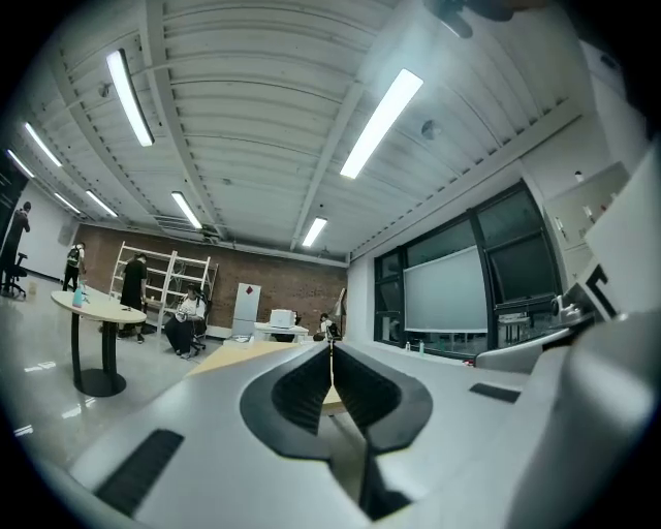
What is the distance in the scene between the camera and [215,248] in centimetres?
385.4

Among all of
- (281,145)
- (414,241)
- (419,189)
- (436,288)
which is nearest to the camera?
(281,145)

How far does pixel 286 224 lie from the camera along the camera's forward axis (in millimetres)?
3464

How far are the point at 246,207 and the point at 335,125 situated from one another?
7.785 feet

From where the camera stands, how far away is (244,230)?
12.530ft

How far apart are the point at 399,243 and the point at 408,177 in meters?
1.685

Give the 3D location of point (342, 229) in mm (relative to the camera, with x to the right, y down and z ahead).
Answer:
(260, -808, 3556)

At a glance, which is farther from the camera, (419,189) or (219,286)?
(219,286)

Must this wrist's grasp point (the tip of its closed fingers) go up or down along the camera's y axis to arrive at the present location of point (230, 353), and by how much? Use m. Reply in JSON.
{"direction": "down", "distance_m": 0.488}

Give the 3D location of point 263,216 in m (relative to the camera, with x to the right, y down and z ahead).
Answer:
(-1.450, -1.045, 3.146)

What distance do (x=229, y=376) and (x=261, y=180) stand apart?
8.908ft

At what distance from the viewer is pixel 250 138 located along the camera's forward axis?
1.475m

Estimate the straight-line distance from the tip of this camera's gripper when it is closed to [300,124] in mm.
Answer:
2034

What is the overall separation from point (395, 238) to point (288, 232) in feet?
8.311

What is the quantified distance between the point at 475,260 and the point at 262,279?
4.707 metres

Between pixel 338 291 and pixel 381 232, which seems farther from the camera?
pixel 338 291

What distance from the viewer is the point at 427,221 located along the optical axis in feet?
8.167

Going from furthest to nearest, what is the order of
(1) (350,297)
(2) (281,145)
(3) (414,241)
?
(1) (350,297), (3) (414,241), (2) (281,145)

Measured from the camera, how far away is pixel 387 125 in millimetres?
1040

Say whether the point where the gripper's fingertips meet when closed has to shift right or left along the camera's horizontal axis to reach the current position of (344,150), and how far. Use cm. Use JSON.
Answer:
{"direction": "right", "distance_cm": 15.5}

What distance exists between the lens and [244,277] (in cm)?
398.6

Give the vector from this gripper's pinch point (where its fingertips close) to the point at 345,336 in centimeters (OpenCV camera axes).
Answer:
(43.8, 217.2, 448.6)

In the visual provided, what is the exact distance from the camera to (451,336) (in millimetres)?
2032

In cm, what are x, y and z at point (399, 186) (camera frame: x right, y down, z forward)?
(104.2, -120.1, 214.2)

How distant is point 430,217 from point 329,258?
10.606 feet

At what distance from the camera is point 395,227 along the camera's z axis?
3084 mm
